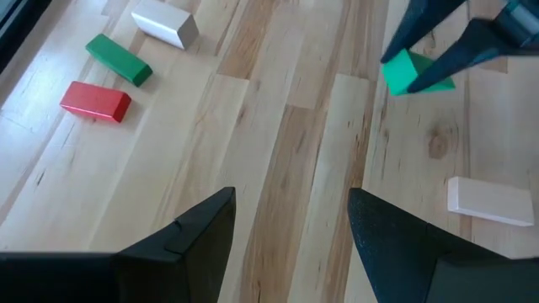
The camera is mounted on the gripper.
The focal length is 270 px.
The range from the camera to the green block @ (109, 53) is 0.295 metres.
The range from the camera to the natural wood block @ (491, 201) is 0.230 metres.
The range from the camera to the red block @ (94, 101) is 0.274 metres.
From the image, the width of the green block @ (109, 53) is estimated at 0.026 metres.
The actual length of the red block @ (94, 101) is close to 0.064 metres.
